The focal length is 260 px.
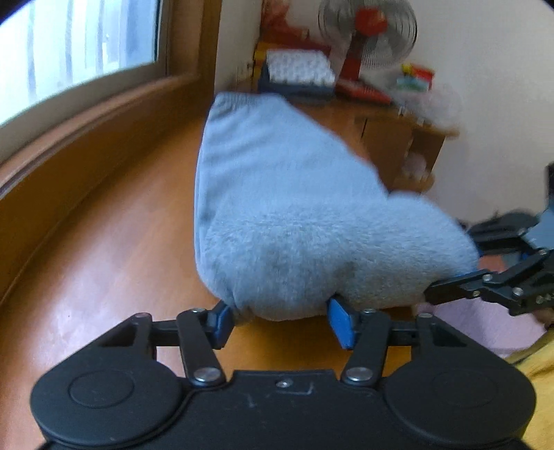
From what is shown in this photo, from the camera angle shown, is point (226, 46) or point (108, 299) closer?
point (108, 299)

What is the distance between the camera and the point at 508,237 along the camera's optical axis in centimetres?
15.0

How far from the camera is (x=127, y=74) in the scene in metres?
0.391

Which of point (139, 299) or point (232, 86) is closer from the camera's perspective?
point (139, 299)

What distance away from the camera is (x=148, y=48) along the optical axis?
16.91 inches

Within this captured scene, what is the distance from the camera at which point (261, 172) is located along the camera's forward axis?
1.081ft

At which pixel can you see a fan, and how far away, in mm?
(370, 31), 767 mm

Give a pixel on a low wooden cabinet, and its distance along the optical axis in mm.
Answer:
(398,138), 997 mm

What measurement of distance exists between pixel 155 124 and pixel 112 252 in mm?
322

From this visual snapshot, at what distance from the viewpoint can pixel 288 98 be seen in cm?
72.7

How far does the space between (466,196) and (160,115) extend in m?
1.944

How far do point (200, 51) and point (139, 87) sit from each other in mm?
196

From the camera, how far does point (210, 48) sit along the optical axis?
532 millimetres

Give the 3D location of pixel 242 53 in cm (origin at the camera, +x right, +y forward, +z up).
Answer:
(-18.4, 86.9, 77.5)

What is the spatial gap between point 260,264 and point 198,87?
618 mm

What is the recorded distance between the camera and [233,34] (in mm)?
704

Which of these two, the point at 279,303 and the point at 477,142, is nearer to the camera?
the point at 279,303

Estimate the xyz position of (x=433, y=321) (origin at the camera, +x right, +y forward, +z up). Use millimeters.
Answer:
(57, 85, -32)

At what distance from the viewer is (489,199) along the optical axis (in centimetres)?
153.8
